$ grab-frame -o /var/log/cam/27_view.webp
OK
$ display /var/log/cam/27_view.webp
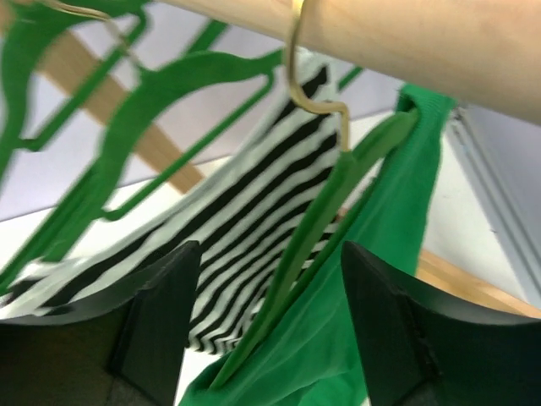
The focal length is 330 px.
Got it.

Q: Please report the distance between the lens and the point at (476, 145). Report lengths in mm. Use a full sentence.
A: The distance from the camera to the point at (476, 145) is 660 mm.
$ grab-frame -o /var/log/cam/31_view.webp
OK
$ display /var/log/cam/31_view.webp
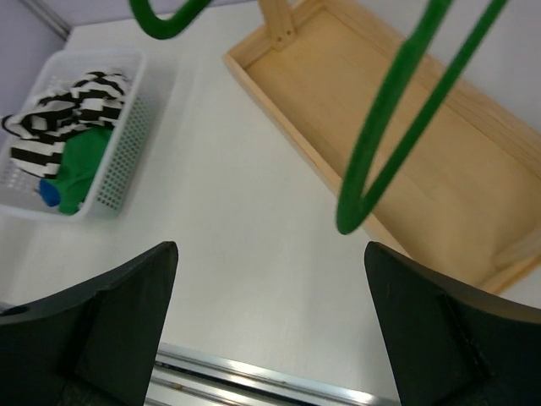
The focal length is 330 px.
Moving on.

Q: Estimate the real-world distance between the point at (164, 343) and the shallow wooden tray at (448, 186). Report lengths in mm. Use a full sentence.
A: The straight-line distance between the point at (164, 343) and the shallow wooden tray at (448, 186) is 485 mm.
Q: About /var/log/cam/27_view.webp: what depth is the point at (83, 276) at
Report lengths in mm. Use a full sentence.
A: The camera is separated from the point at (83, 276) by 229 mm.
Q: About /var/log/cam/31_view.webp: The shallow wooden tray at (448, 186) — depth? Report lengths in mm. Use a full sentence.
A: The shallow wooden tray at (448, 186) appears at a camera distance of 465 mm.
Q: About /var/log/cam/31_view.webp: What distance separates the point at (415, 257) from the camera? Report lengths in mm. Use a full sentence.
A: The z-distance from the camera to the point at (415, 257) is 447 mm.
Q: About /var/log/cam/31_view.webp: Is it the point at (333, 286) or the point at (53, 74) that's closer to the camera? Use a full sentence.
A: Between the point at (333, 286) and the point at (53, 74), the one more in the foreground is the point at (333, 286).
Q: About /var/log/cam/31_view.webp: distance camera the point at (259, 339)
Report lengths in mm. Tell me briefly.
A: The point at (259, 339) sits 475 mm from the camera.
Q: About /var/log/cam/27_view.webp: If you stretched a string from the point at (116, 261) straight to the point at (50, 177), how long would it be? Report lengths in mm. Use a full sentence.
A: The segment joining the point at (116, 261) and the point at (50, 177) has a length of 594 mm.
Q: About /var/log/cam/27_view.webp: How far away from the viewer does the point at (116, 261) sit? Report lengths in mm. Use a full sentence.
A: From the lens, the point at (116, 261) is about 242 mm away.
